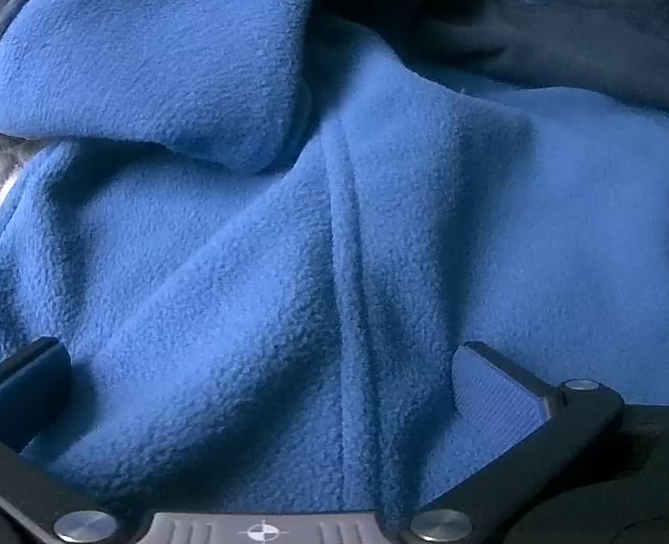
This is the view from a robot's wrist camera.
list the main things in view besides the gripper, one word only Fleece
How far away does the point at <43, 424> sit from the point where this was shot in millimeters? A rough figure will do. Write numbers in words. One hundred twenty-one millimetres
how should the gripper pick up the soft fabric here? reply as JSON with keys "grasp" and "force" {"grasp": "pinch a raised fold between the fingers", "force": "gentle"}
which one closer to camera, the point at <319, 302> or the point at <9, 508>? The point at <9, 508>
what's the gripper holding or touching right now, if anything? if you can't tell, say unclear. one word Unclear
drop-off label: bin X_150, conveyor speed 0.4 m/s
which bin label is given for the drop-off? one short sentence The drop-off label is bin X_150.
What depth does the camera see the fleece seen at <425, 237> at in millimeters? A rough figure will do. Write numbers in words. One hundred sixty-eight millimetres
